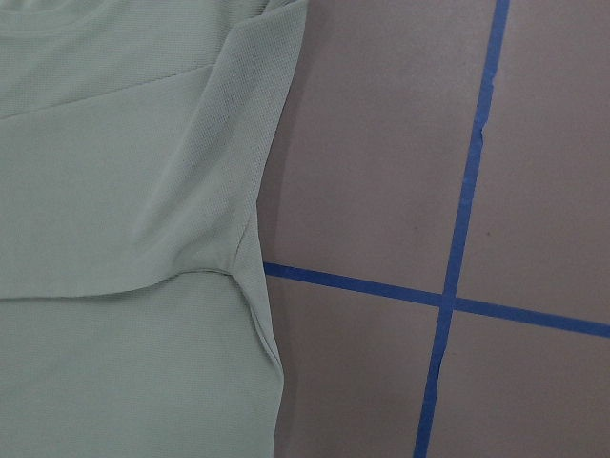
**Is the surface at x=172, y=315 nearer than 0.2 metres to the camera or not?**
no

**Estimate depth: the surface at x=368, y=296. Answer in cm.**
34.5

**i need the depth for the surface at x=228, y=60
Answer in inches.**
14.1

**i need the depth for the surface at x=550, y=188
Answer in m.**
0.334

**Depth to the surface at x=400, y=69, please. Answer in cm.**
34.7

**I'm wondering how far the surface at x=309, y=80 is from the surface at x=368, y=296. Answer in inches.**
7.0

